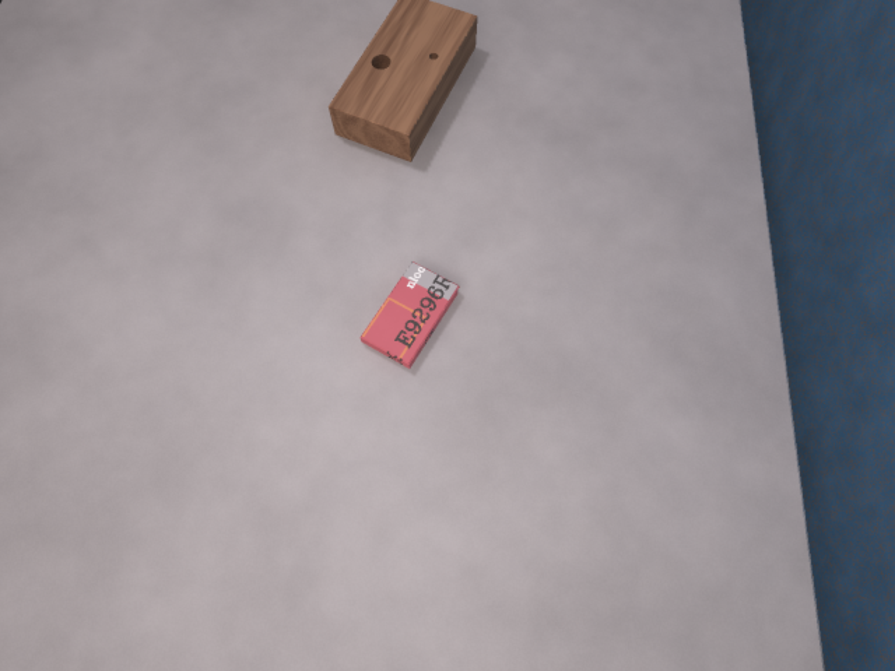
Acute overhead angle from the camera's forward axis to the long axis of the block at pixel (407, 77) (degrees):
22
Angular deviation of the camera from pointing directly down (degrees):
21
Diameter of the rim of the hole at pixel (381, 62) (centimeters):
1.2
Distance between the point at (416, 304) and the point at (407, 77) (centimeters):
13.9
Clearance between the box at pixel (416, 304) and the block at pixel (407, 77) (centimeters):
7.1
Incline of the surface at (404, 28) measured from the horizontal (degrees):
0
